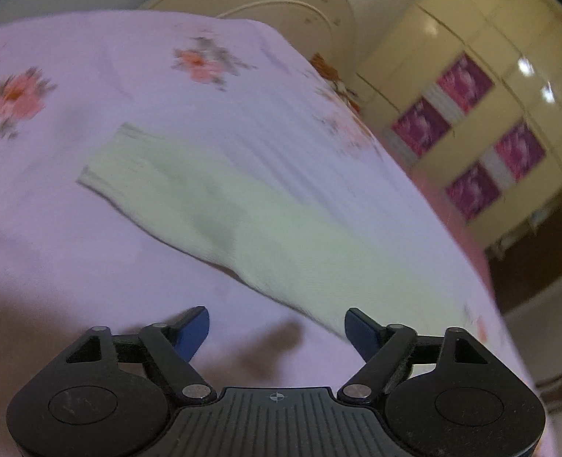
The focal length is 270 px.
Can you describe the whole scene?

The view is tilted and looks over a lilac surface covered in a floral sheet, with a pale green strip of cloth lying across it. A black gripper fills the bottom edge. In the blurry background at the upper right there is a cream surface with dark pink patterned squares.

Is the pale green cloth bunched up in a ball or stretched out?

It is stretched out in a long strip.

how far away is the spot at 253,313 from the camera in this shot
I need it in inches. Number only.

5.0

Along the viewing direction, how far away is the lilac floral sheet at pixel 94,66 in inches? Number only.

6.1

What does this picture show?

A long piece of pale green cloth lies across a lilac sheet with a flower print, with a black gripper at the bottom edge.

